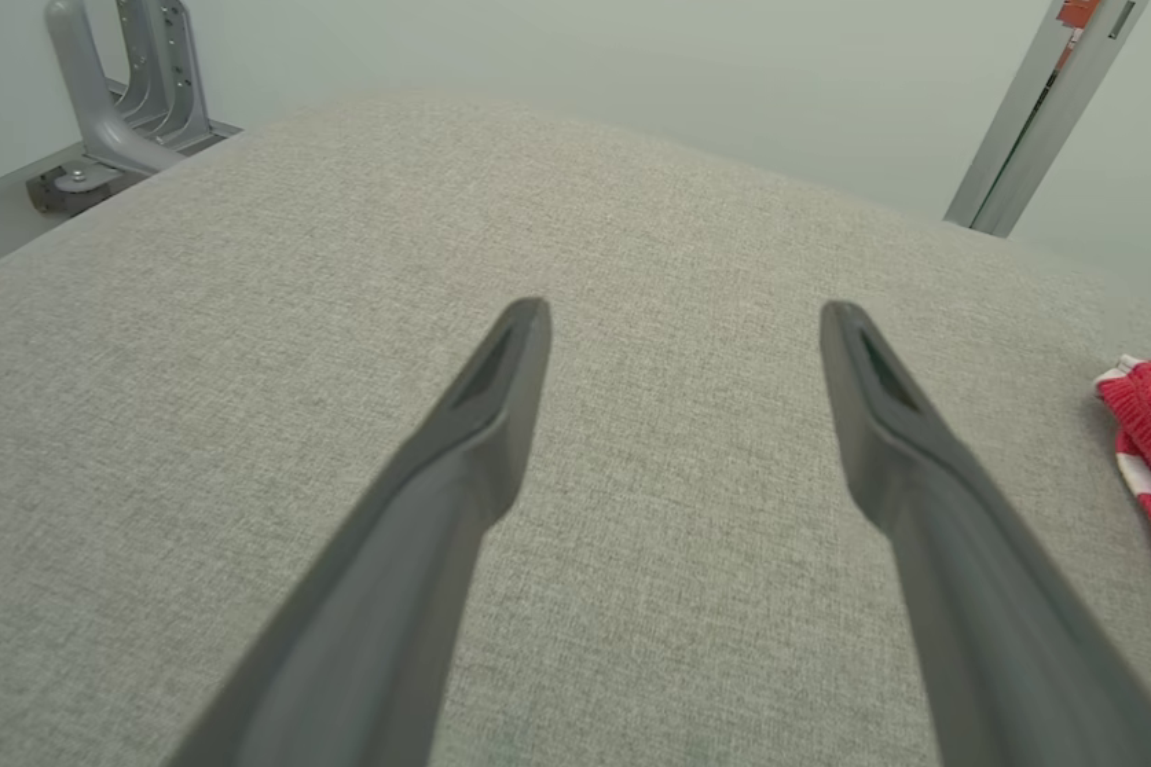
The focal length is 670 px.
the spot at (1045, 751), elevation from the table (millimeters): 135
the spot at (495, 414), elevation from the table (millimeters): 125
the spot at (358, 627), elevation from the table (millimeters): 126
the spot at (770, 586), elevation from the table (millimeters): 0
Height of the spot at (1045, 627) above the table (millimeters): 136
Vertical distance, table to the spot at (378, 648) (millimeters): 125
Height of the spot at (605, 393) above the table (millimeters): 0
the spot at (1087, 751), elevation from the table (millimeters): 136
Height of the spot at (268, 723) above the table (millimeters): 127
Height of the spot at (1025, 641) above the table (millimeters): 135
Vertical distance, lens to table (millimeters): 190
